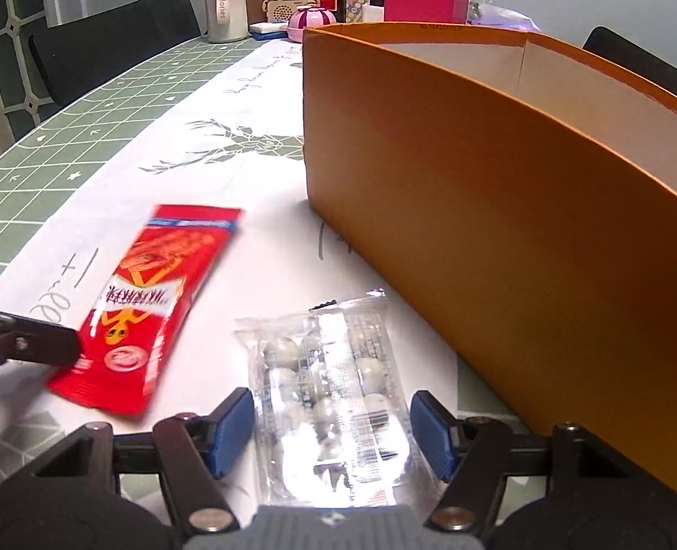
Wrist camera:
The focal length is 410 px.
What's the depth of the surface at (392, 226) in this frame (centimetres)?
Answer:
Depth: 19.1 centimetres.
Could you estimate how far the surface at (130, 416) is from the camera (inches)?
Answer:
It's 6.0 inches away.
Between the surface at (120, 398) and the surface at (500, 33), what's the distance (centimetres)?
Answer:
I'd say 34.2 centimetres.
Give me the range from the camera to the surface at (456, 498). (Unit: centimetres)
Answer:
Close to 6.1 centimetres.
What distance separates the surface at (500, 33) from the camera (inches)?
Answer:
The camera is 10.3 inches from the surface at (500, 33).
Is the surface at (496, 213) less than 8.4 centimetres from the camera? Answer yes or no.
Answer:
No.
